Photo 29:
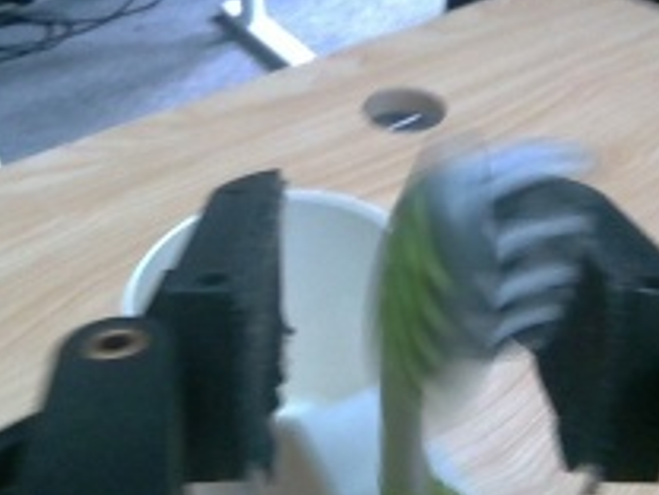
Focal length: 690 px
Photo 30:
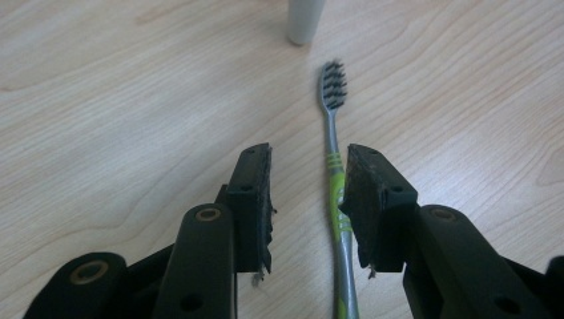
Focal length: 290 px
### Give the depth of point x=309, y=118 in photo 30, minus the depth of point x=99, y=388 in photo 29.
11.4 cm

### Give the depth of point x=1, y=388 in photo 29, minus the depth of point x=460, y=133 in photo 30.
8.4 cm

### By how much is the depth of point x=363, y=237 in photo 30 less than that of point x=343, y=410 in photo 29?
5.3 cm

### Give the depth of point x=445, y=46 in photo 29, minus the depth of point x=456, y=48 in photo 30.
27.6 cm

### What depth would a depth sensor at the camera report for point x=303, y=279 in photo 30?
16.7 cm

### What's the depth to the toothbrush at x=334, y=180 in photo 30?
17.0 cm

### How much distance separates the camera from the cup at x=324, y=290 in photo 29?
21.2 cm

